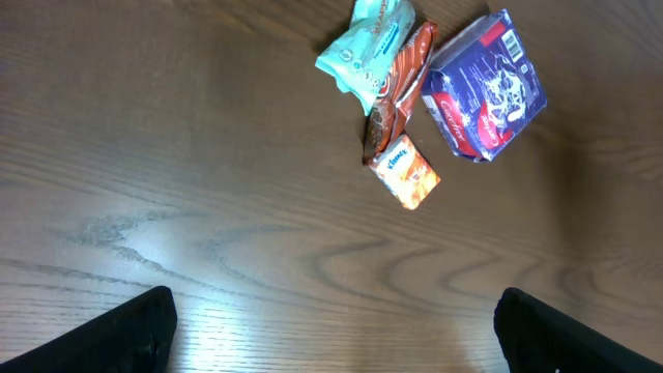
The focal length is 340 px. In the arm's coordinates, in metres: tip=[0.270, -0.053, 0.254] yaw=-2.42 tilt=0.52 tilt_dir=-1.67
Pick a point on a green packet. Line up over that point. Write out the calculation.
Green packet: pixel (357, 57)
Going straight down, the gripper lands at: (231, 192)
Gap right in the picture ≈ 0.118 m
Gap up in the picture ≈ 0.134 m
Picture right, in the arm's axes = (cos(yaw), sin(yaw)) = (cos(-2.42), sin(-2.42)) = (-0.751, -0.661)
Picture up, in the arm's axes = (-sin(yaw), cos(yaw)) = (0.661, -0.751)
Move = gap right × picture right + gap up × picture up = 0.118 × (-0.751, -0.661) + 0.134 × (0.661, -0.751) = (0.000, -0.179) m
New position = tip + move = (0.270, -0.053) + (0.000, -0.179) = (0.270, -0.232) m
Length of the move = √(0.000² + (-0.179)²) = 0.179 m
Already lined up (within 0.02 m)? 0.179 ≥ 0.02, so no
